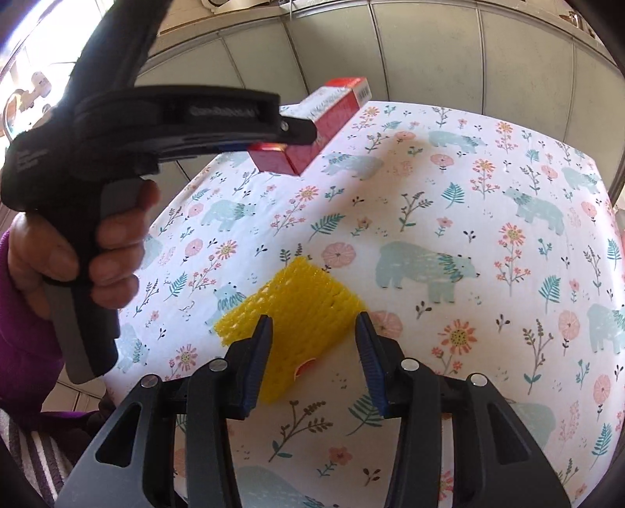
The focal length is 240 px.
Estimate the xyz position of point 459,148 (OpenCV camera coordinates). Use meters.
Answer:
(0.149, -0.112, 0.194)

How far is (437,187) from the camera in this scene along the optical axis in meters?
0.174

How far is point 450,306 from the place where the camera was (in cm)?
12.1

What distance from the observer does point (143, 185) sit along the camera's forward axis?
8.8cm

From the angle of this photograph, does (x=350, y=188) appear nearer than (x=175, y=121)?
No

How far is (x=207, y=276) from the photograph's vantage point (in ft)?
0.607

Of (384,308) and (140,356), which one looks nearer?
(384,308)

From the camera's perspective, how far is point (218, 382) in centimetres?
6.5

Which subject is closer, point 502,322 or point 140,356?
point 502,322

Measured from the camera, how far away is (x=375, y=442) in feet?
0.295

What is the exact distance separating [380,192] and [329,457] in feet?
0.615

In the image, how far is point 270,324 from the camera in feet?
0.383

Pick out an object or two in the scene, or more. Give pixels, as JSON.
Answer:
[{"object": "yellow foam net", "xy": [297, 309]}]

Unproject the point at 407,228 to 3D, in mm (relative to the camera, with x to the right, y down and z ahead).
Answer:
(66, -21, 160)

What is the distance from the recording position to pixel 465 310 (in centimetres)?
11.7

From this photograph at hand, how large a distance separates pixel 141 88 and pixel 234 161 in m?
0.258

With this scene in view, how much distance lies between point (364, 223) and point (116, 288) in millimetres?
164

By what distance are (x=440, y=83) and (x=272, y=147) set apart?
0.914 meters
